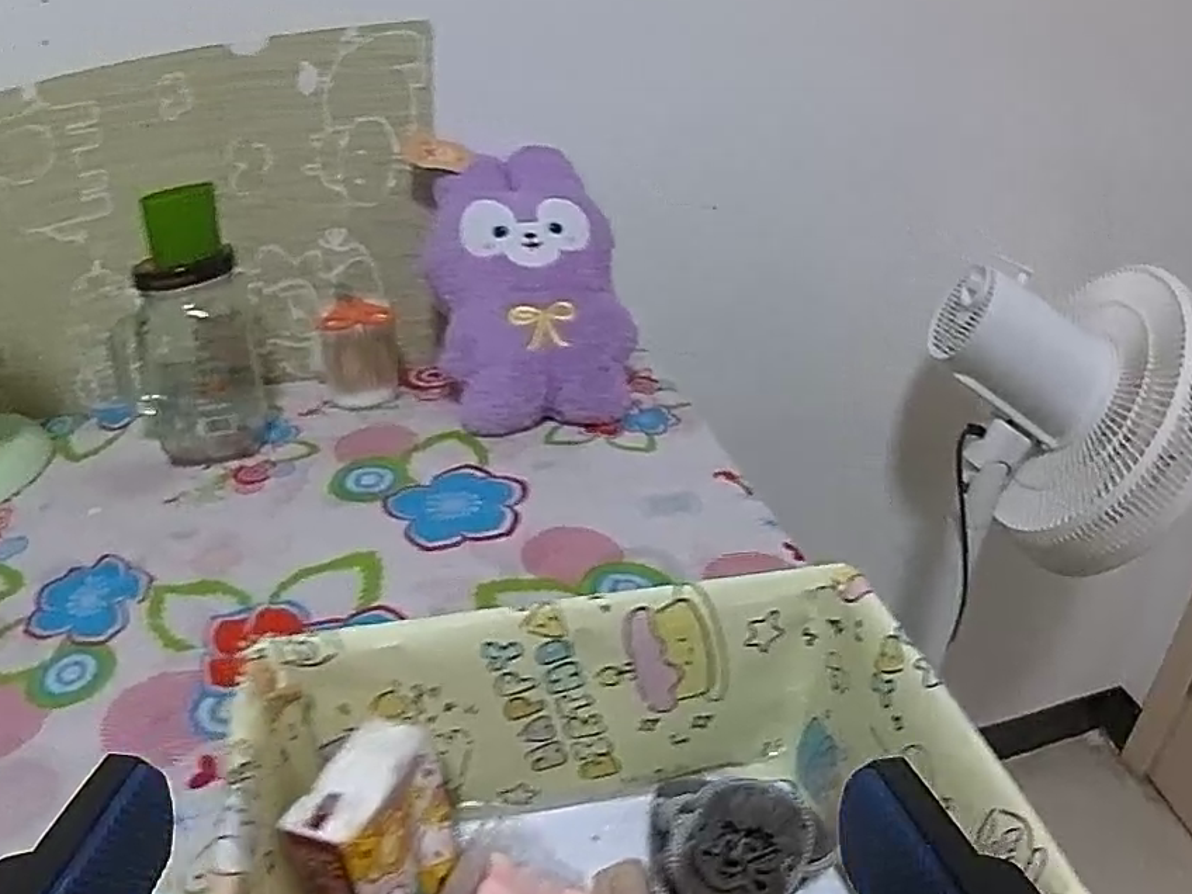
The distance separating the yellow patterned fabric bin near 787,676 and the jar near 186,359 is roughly 42.9 cm.
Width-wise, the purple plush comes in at 11.9 cm.
